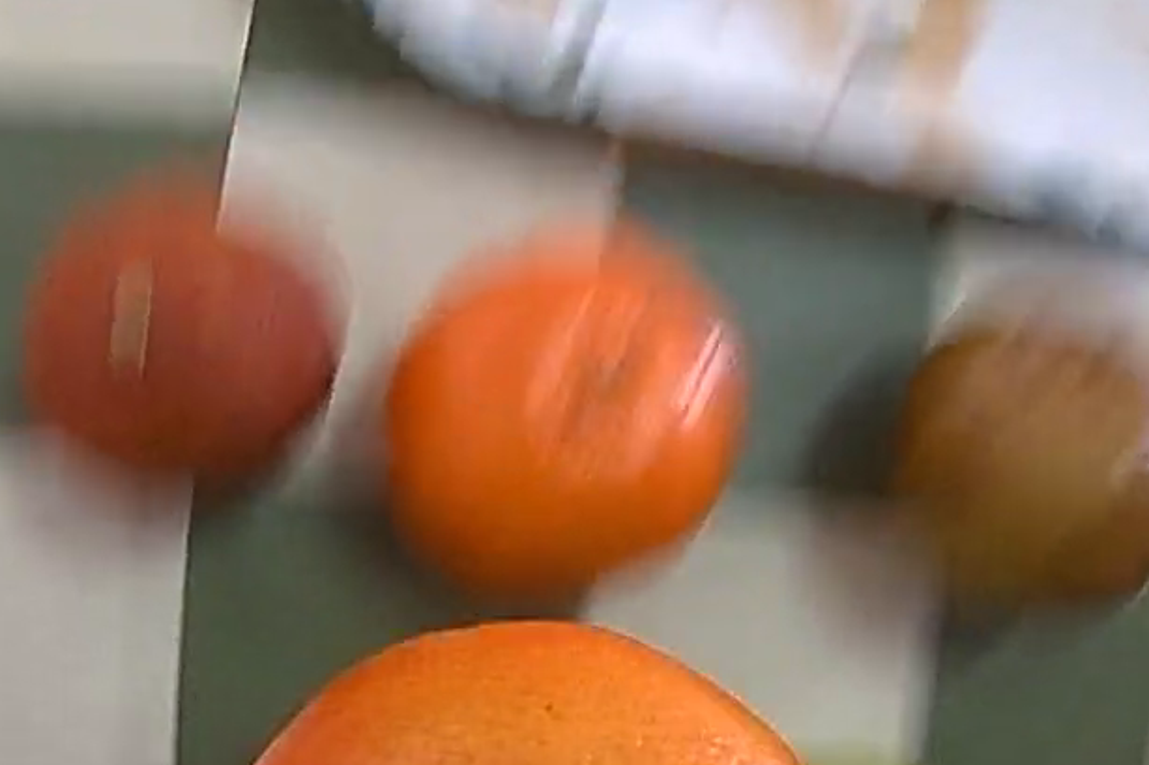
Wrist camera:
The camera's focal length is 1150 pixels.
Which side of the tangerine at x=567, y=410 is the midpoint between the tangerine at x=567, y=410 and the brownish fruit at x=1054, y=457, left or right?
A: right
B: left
A
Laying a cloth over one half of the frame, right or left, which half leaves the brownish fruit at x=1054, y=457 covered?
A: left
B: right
B
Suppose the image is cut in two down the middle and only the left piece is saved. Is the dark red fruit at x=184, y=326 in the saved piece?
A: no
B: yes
B
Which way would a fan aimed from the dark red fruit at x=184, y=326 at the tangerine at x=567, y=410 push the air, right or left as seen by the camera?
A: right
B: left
A
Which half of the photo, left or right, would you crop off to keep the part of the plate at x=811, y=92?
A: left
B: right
A
